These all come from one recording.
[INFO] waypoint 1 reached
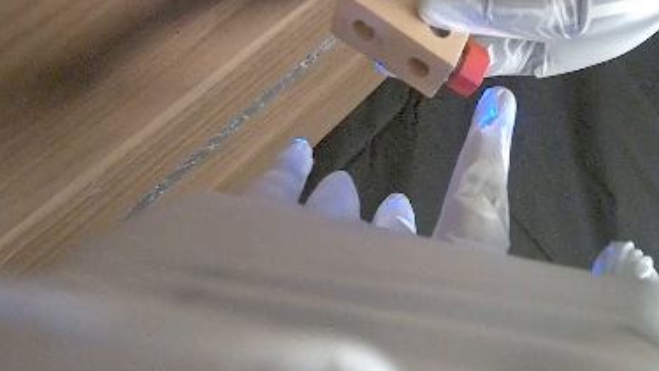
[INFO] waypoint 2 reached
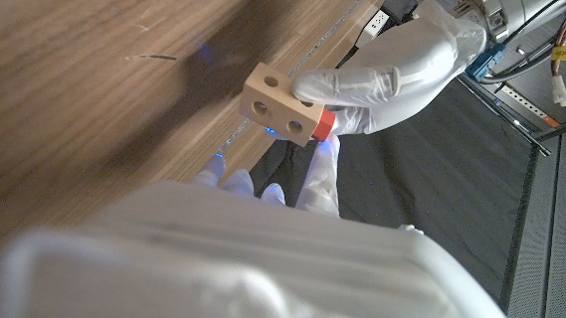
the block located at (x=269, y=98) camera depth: 16.2 centimetres.
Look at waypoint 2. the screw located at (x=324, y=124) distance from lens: 17.4 centimetres.
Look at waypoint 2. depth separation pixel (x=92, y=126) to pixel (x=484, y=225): 54.0 centimetres.
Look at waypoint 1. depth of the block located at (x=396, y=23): 16.8 centimetres.
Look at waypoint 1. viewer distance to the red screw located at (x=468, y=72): 18.0 centimetres.
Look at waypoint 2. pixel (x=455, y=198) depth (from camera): 69.6 centimetres.
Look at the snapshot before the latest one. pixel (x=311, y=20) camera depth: 30.8 centimetres.
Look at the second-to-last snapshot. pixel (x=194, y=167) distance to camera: 36.6 centimetres.
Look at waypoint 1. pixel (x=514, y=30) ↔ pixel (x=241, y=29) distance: 16.8 centimetres.
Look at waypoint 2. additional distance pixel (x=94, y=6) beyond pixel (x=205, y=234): 4.7 centimetres.
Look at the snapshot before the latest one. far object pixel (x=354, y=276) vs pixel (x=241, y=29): Pixel (x=241, y=29).
